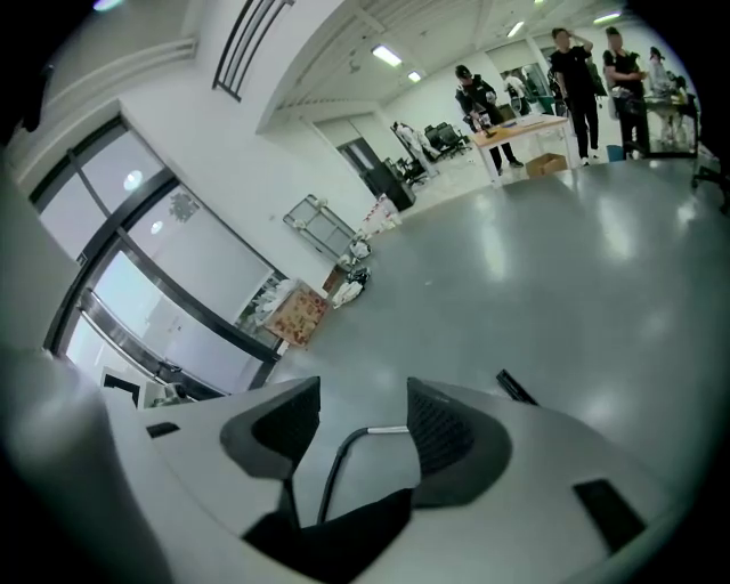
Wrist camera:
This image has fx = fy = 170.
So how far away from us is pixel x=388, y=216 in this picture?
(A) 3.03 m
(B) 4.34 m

(A)

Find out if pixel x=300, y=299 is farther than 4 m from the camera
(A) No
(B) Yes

(A)

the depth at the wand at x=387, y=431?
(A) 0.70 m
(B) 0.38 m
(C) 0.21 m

(A)

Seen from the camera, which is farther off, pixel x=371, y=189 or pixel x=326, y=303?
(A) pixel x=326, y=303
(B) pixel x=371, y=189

(B)

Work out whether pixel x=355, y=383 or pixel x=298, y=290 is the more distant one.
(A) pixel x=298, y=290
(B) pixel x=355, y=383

(A)

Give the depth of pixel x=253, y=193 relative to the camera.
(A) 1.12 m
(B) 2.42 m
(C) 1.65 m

(C)

